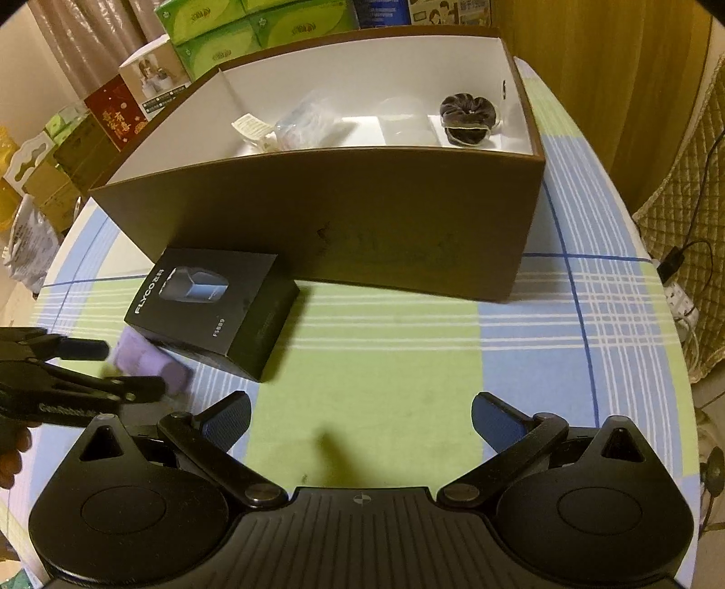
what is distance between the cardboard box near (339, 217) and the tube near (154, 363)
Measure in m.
0.174 m.
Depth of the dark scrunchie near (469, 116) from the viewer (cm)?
27.1 cm.
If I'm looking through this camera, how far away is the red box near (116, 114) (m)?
0.411 m.
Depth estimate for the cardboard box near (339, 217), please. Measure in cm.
18.3 cm.
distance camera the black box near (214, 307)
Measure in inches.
8.3 in.
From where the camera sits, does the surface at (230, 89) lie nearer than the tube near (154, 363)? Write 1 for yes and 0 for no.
0
